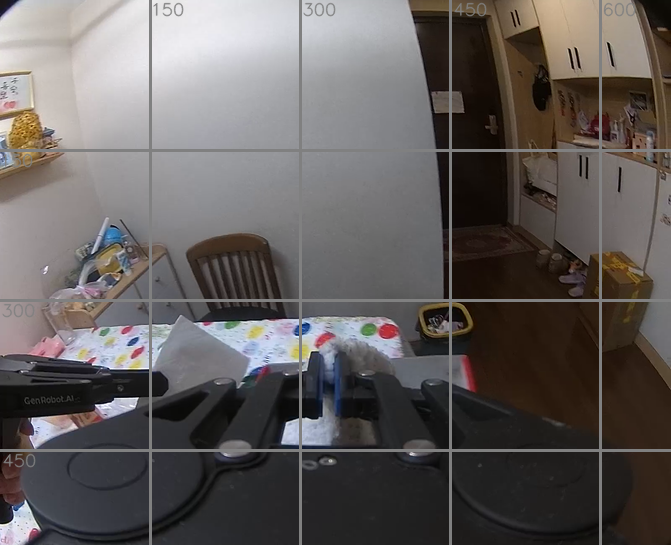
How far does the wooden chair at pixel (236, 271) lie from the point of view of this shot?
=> 1.40 meters
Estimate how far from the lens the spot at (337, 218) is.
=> 1.28 meters
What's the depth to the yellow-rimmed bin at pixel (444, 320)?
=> 1.35 meters
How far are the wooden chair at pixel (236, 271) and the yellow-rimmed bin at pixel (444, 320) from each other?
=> 0.98 meters
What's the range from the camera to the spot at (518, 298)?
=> 1.77 meters
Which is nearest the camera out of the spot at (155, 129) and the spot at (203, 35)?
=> the spot at (203, 35)
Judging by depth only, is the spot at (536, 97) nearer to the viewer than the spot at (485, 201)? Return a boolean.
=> true
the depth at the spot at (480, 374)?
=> 1.35 meters
